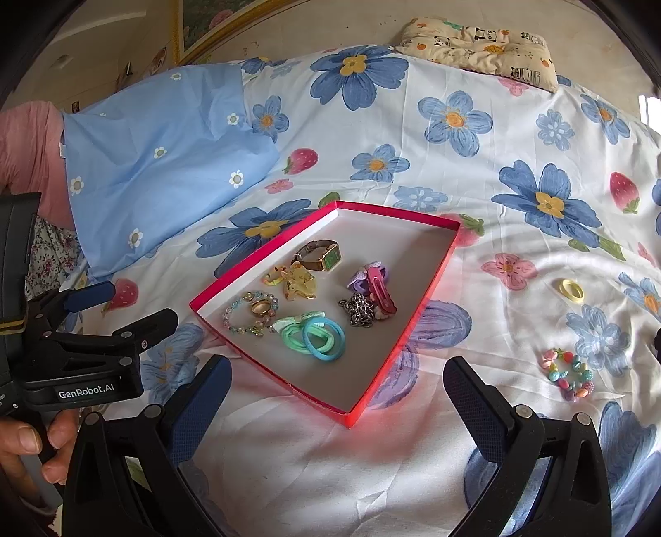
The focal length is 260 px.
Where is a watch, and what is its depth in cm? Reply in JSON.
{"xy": [329, 258], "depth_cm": 30.6}
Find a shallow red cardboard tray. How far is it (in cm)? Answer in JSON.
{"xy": [414, 243], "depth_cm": 32.9}
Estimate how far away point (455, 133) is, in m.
0.470
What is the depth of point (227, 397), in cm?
17.8
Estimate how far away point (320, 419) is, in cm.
16.3
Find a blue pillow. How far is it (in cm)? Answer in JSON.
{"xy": [161, 153], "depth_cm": 58.3}
